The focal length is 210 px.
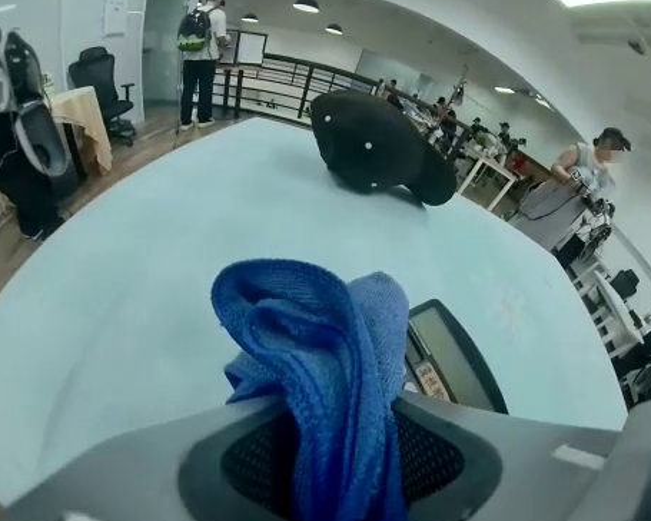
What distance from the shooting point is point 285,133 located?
484 mm

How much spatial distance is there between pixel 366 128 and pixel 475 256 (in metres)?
0.278

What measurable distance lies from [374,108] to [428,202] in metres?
0.209

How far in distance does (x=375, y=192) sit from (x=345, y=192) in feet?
0.218

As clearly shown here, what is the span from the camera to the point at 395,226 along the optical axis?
31.2 cm

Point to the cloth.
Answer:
(329, 395)

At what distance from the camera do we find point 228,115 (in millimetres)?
2804

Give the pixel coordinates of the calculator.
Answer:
[451, 352]

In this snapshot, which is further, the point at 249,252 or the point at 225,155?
the point at 225,155

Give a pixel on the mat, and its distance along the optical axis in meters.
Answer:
[140, 254], 0.166 meters

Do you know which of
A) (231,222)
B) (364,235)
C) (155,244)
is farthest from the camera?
(364,235)

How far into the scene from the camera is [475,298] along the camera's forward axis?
0.254 metres

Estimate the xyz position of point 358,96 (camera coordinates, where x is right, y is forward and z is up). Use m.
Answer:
(0.044, 0.273, 0.236)

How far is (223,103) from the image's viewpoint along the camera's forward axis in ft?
9.595

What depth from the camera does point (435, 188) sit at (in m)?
0.360

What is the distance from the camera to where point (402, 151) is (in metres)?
0.295

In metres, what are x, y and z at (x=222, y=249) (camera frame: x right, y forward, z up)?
(-0.097, 0.196, 0.011)

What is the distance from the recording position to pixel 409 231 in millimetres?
316

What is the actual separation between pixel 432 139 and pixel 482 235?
2.277 meters

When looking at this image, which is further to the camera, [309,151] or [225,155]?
[309,151]
